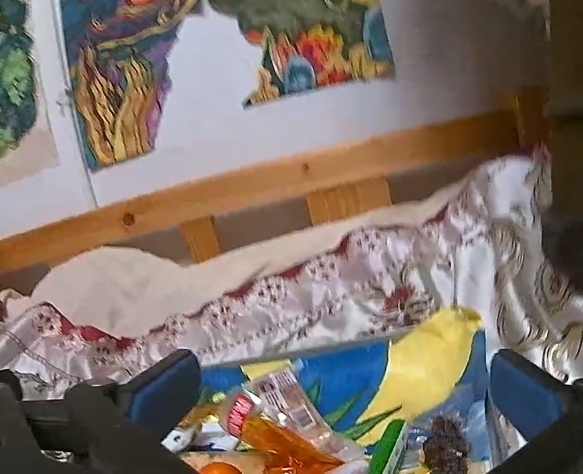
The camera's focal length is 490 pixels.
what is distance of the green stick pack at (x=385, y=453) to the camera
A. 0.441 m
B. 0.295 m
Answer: B. 0.295 m
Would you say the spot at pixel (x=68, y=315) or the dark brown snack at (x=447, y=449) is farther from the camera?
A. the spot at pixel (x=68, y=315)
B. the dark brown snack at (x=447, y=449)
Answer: A. the spot at pixel (x=68, y=315)
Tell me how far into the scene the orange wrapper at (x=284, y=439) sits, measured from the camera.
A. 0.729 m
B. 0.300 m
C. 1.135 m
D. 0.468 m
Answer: B. 0.300 m
